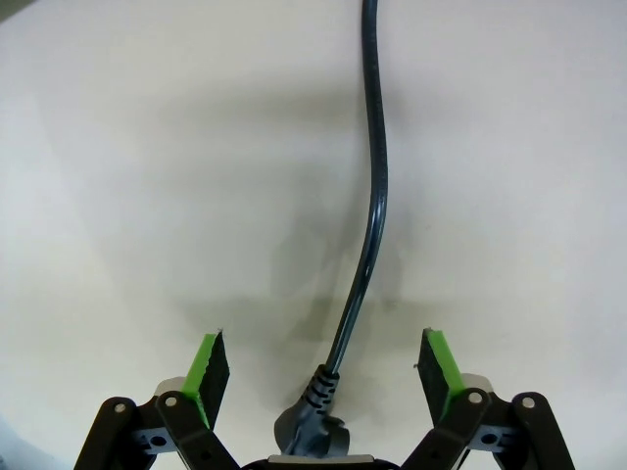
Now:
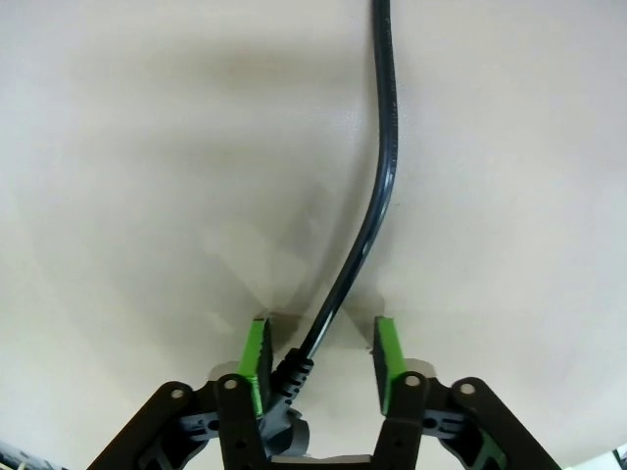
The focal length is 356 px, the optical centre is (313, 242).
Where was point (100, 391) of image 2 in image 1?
hidden
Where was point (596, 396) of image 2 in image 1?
out of view
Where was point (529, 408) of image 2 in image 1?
[587, 401]
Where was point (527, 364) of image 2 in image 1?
[576, 356]
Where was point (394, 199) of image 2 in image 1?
[410, 214]
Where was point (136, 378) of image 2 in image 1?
hidden
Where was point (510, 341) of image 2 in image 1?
[553, 334]
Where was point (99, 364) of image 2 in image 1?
hidden
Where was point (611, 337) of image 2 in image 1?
out of view
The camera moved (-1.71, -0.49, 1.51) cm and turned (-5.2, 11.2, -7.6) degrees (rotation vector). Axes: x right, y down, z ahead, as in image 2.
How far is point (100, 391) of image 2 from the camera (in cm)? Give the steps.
Same point in image 1: hidden, so can't triangulate
Estimated depth ≈ 16.7 cm
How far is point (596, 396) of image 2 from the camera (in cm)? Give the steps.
Same point in image 1: out of view, so can't triangulate
Estimated depth ≈ 20.2 cm
